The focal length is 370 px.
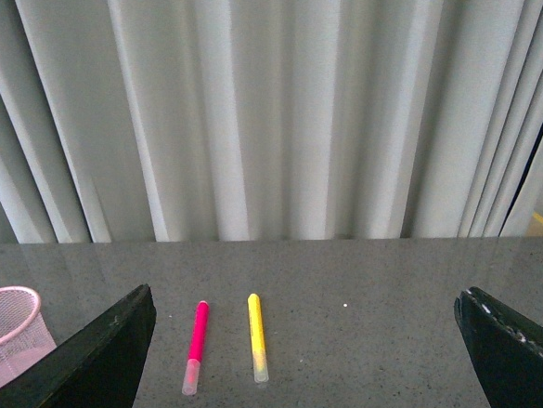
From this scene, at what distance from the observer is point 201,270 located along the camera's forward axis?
0.590 metres

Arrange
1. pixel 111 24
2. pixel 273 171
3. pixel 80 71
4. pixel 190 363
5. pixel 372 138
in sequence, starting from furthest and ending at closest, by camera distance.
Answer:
1. pixel 273 171
2. pixel 372 138
3. pixel 80 71
4. pixel 111 24
5. pixel 190 363

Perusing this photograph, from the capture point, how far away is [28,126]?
54.7 centimetres

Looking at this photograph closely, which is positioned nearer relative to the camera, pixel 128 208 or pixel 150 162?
pixel 150 162

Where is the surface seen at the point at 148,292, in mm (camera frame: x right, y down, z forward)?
(-33, 24, 98)

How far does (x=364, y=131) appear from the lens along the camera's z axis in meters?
0.623

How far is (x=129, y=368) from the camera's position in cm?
8.5

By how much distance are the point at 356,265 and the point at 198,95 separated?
14.75 inches

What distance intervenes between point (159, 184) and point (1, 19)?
0.295 meters

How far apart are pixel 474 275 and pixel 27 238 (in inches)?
30.13

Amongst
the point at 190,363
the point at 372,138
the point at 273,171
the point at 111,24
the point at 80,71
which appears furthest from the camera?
the point at 273,171

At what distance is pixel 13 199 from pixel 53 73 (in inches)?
9.29

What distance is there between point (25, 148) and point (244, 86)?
1.144ft

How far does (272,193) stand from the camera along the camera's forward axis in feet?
2.234

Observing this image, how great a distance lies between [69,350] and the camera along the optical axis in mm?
71

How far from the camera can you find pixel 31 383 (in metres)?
0.063

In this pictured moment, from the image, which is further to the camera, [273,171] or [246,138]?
[273,171]

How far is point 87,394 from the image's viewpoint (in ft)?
0.227

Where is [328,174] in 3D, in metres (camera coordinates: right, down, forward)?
(0.091, -0.048, 0.599)

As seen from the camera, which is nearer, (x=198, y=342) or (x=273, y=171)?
(x=198, y=342)

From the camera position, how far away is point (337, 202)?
2.137ft

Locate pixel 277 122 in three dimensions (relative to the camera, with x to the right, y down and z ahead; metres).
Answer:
(0.009, -0.136, 0.621)

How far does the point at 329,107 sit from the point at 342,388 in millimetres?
373
